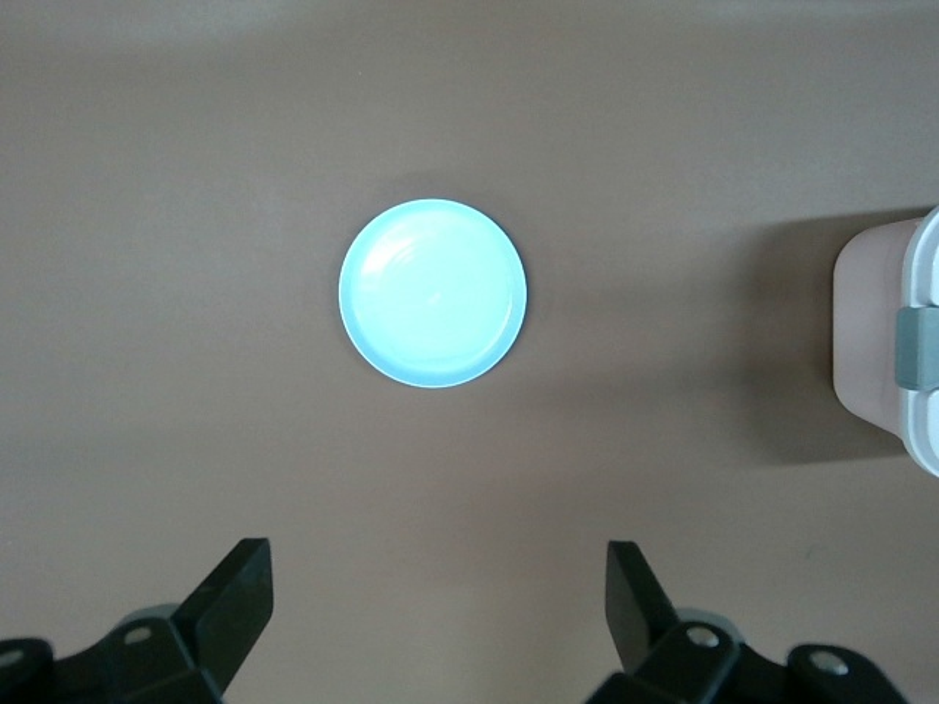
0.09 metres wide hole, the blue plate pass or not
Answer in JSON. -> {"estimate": false}
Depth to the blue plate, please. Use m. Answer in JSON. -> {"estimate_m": 0.573}
